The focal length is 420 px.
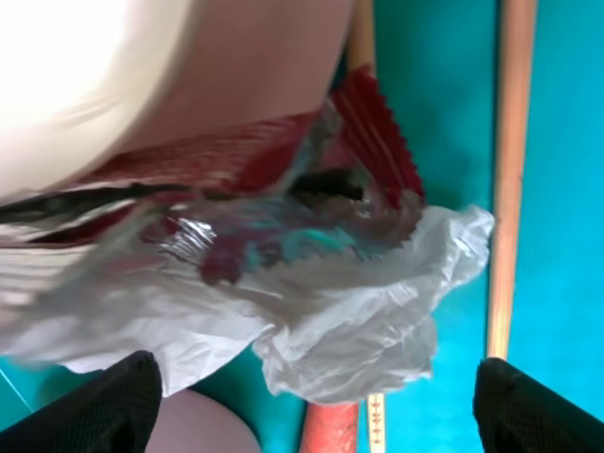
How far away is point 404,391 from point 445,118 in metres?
0.116

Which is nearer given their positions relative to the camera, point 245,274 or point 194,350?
point 245,274

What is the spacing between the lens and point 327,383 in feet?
0.298

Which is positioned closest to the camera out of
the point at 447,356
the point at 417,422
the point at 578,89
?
the point at 578,89

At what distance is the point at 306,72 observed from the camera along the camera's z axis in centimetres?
9.2

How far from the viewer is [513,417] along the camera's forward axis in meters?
0.076

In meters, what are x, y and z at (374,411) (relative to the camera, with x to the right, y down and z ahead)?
(0.030, 0.076, 0.172)

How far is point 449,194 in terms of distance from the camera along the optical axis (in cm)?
12.3

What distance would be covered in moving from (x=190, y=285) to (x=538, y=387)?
7.1 cm

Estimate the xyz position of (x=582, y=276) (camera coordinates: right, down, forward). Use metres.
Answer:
(0.094, 0.017, 0.135)

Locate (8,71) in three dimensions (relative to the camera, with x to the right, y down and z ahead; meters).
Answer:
(-0.078, -0.041, 0.114)

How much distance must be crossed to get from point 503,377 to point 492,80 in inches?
2.83

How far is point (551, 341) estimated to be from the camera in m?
0.151

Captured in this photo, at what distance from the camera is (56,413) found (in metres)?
0.066

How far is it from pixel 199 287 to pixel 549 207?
0.338ft

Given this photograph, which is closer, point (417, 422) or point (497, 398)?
point (497, 398)

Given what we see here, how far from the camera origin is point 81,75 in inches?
4.40

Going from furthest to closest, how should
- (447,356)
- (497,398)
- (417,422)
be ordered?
(417,422) > (447,356) > (497,398)

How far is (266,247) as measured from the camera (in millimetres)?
84

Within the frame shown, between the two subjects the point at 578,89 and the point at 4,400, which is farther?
the point at 4,400

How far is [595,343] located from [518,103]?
0.103 metres

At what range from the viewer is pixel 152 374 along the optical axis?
0.307 feet

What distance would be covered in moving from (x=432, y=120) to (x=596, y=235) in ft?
0.217
